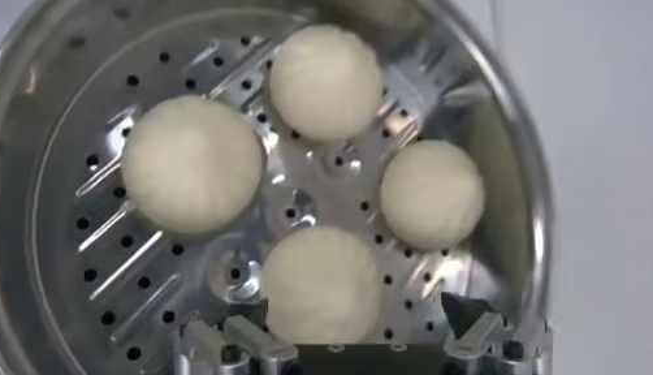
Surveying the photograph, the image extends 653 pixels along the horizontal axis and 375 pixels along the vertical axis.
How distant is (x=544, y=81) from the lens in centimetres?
51.3

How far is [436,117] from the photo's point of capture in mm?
322

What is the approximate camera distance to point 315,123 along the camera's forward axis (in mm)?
266

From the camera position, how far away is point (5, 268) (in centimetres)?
17.8

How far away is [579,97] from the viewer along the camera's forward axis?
0.47 metres

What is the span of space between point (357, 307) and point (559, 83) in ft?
1.32

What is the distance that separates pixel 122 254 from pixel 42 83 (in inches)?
3.65

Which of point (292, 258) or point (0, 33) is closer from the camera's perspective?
point (292, 258)

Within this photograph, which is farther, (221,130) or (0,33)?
(0,33)

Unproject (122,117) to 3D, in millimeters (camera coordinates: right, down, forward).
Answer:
(-118, -40, 254)

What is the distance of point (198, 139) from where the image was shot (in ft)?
0.71

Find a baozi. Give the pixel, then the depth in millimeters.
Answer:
(323, 283), 244 millimeters

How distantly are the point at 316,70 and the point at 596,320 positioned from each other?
0.40 meters

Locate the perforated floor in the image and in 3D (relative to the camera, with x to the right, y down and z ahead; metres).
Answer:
(154,291), at (-0.095, 0.057, 0.237)

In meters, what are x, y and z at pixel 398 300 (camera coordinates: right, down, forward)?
(0.049, 0.075, 0.286)

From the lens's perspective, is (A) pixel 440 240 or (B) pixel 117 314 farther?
(A) pixel 440 240

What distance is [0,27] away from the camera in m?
0.38

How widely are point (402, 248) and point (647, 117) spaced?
29.9cm

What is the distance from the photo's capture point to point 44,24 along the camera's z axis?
184 millimetres
